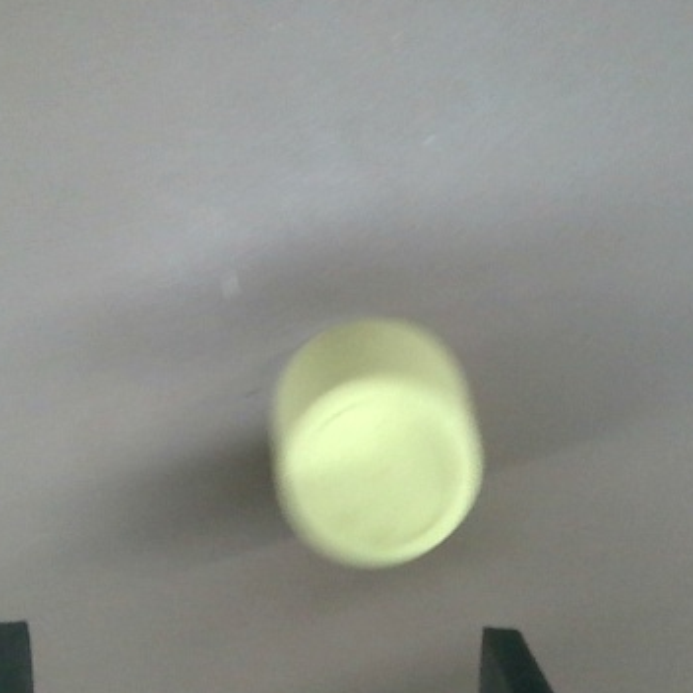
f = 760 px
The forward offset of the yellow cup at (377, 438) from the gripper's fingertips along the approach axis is 2.2 inches.
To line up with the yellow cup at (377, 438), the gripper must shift right.
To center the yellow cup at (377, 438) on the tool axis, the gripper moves 1.1 inches right and 1.3 inches up.
